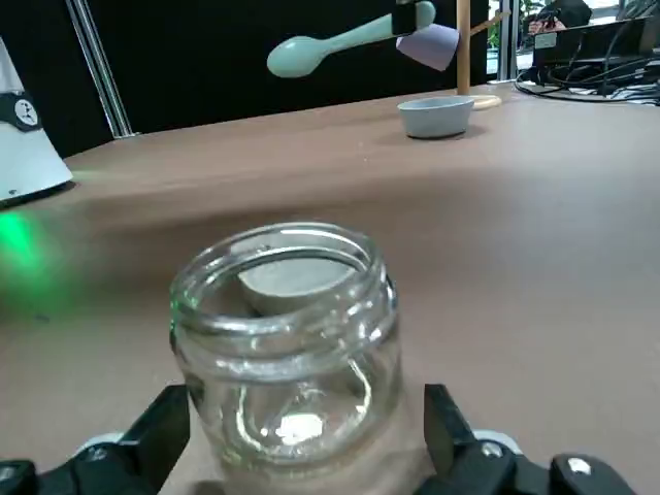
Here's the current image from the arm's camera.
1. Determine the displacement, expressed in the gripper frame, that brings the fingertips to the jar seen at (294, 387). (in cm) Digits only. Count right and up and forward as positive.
-0.6, +0.2, -0.2
